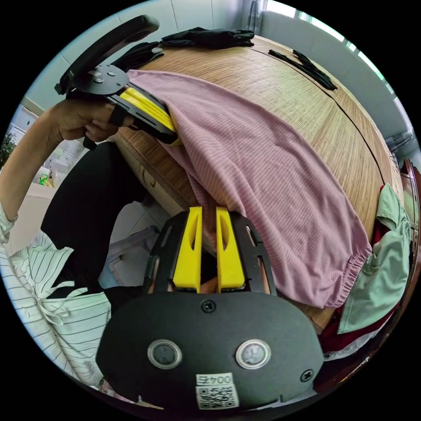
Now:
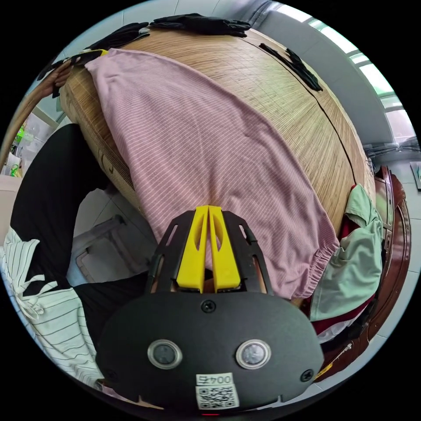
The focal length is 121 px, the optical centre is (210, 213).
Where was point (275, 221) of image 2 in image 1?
[310, 225]
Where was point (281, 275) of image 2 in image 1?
[316, 281]
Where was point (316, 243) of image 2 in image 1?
[349, 248]
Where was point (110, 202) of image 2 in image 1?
[145, 214]
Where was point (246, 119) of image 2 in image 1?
[275, 129]
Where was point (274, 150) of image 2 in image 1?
[304, 156]
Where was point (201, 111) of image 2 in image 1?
[235, 124]
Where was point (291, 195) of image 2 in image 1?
[324, 199]
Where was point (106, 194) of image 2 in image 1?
[142, 206]
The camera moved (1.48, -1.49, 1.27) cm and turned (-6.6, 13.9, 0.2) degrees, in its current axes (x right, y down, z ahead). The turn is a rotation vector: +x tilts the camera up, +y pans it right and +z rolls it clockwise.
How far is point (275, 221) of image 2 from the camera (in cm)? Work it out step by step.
In image 1: (310, 225)
Lens distortion: too large to triangulate
Depth ≈ 18.5 cm
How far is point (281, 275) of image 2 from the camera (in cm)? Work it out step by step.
In image 1: (316, 281)
Lens distortion: too large to triangulate
Depth ≈ 19.5 cm
